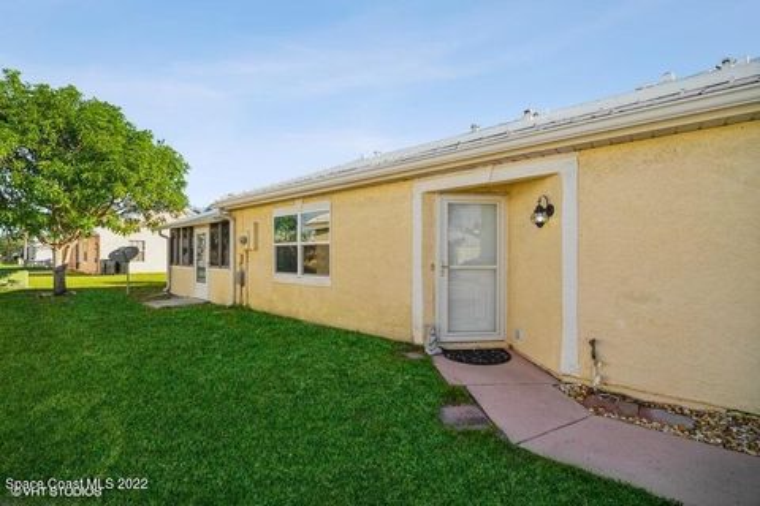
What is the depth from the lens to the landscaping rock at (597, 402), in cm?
414.1
